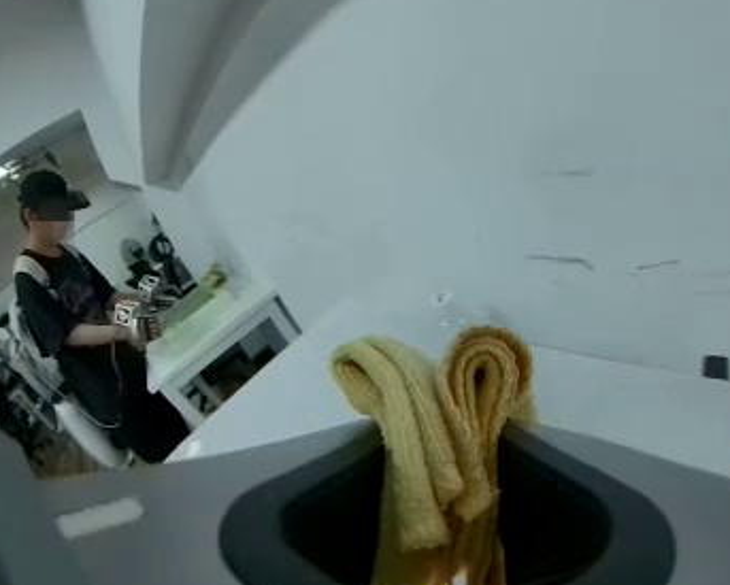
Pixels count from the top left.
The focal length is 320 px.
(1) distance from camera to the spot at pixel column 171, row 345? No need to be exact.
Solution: around 144 cm
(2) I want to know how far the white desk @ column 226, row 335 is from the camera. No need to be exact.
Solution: around 131 cm
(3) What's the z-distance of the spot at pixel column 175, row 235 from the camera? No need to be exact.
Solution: around 213 cm
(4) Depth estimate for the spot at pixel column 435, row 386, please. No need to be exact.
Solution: around 9 cm
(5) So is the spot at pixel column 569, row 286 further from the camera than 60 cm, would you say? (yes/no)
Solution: no
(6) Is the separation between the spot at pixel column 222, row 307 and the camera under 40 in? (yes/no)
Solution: no
